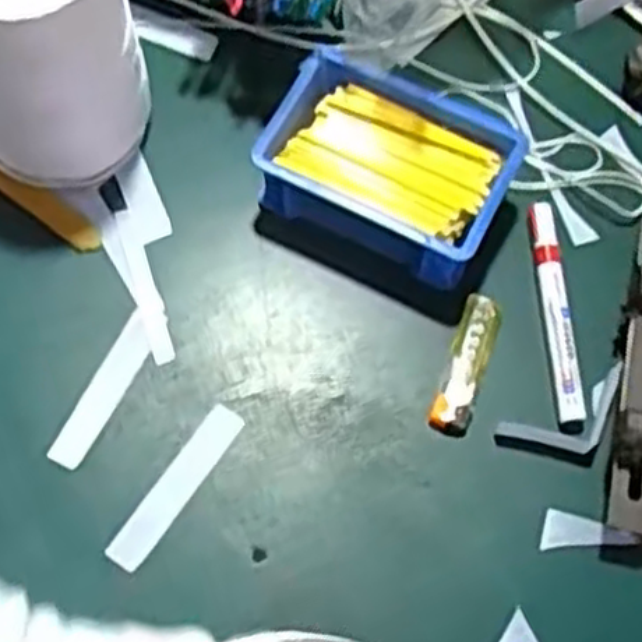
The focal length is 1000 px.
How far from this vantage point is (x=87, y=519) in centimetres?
58.0

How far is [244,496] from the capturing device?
1.959 feet

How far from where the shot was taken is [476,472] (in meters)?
0.598

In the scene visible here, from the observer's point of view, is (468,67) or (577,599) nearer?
(577,599)

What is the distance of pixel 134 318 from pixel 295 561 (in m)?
0.183

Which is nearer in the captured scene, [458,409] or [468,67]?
[458,409]

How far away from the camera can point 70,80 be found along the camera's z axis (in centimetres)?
59.3

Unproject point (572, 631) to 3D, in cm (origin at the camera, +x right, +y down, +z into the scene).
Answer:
(14.1, 17.4, 56.4)

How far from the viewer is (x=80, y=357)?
62.4 cm

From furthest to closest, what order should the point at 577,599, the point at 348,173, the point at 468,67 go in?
1. the point at 468,67
2. the point at 348,173
3. the point at 577,599

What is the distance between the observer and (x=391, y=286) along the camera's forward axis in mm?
648

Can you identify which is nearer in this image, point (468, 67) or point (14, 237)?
point (14, 237)

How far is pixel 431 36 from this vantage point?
71.5 cm

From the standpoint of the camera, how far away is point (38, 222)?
65.6 cm

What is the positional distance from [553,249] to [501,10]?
7.86 inches

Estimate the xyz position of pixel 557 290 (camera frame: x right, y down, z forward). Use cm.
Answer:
(14.4, -1.8, 62.2)

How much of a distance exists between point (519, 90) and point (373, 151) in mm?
128

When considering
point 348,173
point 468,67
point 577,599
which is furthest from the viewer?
point 468,67

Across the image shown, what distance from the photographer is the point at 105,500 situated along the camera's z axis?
586mm

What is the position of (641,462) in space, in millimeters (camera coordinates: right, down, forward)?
(177, 79, 563)

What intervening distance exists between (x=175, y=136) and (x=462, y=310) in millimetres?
229

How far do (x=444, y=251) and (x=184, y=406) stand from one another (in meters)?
0.183

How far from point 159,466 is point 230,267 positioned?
0.138m
